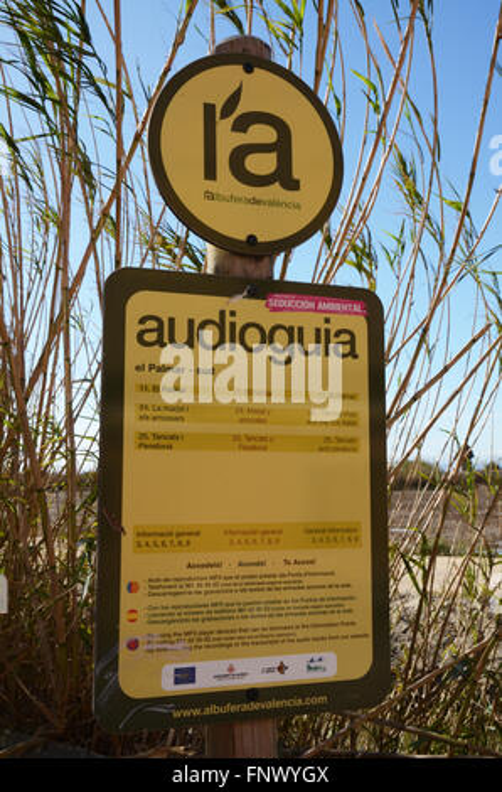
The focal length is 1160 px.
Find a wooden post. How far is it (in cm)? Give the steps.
Location: (251, 268)
Opposite edges: (241, 36), (241, 754)
Size in pixels = 754 - 36 = 718 px
Physical size ≈ 119.4 cm
Distance from the camera = focal length × physical size / size in pixels = 1160 × 119.4 / 718 = 192.9 cm
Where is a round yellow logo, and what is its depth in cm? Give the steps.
Location: (245, 154)
Opposite edges: (179, 73), (310, 235)
Size in pixels = √((310 - 179)² + (235 - 73)²) = 208 px
Physical size ≈ 36.4 cm
Distance from the camera = focal length × physical size / size in pixels = 1160 × 36.4 / 208 = 203.0 cm
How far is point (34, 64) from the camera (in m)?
2.46
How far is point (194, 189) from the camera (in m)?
1.99
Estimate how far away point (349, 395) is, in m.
2.01
